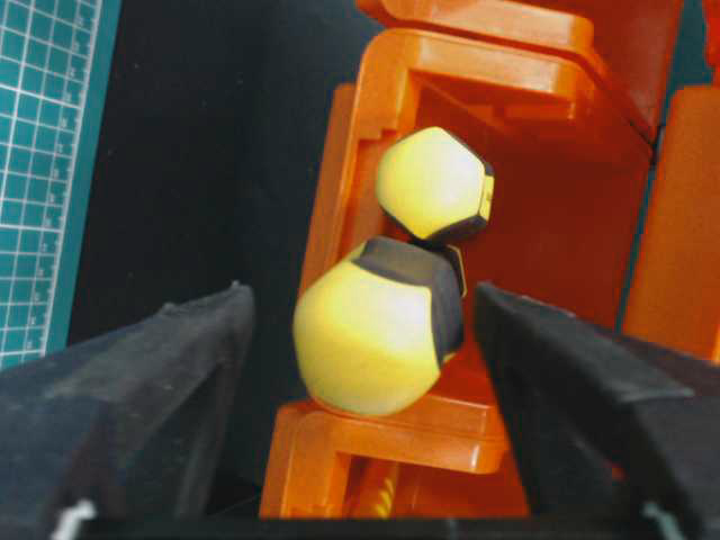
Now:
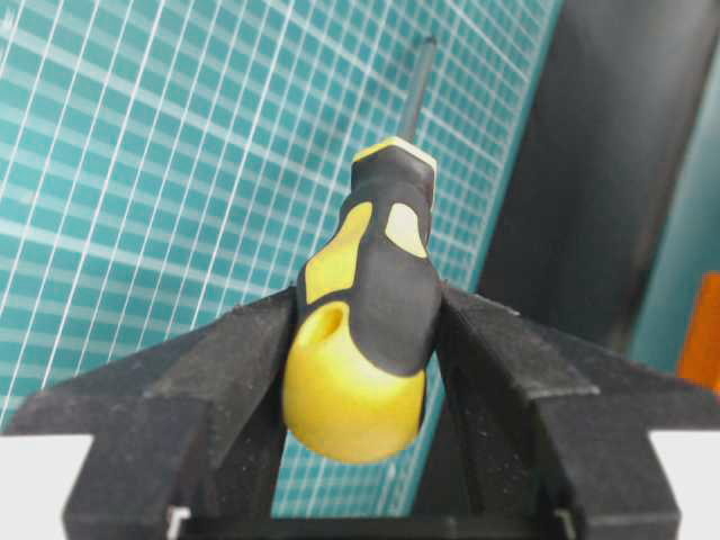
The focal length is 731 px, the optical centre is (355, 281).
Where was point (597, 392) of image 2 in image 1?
on the gripper
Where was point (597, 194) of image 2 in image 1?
[293, 30]
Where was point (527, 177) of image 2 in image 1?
[156, 0]
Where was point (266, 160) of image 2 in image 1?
out of view
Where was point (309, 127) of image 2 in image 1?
out of view
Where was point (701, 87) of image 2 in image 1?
out of view
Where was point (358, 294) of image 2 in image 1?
moved
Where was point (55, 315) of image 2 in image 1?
out of view
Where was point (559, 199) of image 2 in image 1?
[227, 35]
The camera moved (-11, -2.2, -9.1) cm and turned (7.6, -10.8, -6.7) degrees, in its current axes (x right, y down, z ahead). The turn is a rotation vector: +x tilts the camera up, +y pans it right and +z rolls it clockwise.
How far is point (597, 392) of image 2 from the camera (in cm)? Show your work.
In image 1: it moves with the camera, so can't triangulate
Estimated depth ≈ 8.4 cm
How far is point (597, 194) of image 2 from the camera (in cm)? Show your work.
In image 1: (293, 30)
Lens distortion: small
Corrected for the turn = (293, 30) rotated by (-7.6, 10.8, 6.7) degrees = (454, 136)
Parallax in x = 454 - 597 = -143 px
Pixels from centre = 454 - 355 = 99 px
Depth = (focal length × move right - pixels from centre × move ahead) / parallax = (731 × (-11) - 99 × (-9.1)) / (-143) = (-8041 - (-900.9)) / (-143) = -7140.1 / (-143) = 49.9 cm
